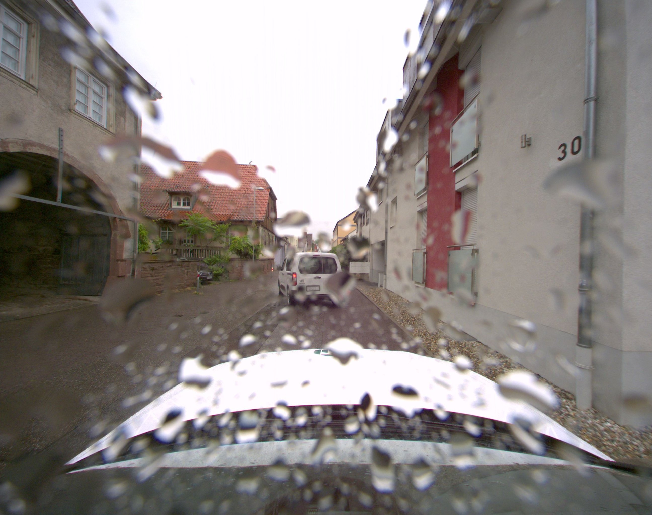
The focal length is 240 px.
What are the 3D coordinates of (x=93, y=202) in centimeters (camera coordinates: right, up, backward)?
(-753, 167, -775)

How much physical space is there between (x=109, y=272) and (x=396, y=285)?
10323 mm

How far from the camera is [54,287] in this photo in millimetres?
7830

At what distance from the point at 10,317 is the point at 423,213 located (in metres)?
10.8

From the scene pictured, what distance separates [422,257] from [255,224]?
43.1 ft

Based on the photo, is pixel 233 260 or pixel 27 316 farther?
pixel 233 260

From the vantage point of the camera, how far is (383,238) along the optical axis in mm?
13819

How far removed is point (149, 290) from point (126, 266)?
1365 mm

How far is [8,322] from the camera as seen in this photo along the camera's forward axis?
5024 millimetres

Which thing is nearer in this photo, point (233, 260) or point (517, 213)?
point (517, 213)

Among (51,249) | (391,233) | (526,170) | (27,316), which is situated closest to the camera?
(526,170)

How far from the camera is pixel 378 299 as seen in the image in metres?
9.00

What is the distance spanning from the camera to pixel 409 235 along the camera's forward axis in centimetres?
897

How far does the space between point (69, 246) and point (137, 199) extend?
2.38 m

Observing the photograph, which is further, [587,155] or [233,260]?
[233,260]

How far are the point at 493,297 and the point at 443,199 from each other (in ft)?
9.71

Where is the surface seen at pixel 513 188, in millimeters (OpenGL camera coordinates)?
(2835, 1041, -3789)

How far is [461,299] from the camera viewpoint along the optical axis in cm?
513

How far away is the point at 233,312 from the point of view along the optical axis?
22.8 feet

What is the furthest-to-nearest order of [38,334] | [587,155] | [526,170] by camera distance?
[38,334], [526,170], [587,155]

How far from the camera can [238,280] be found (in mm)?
15387

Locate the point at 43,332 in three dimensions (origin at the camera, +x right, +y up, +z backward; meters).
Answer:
(-5.31, -1.40, -4.50)

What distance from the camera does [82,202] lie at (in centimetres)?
771
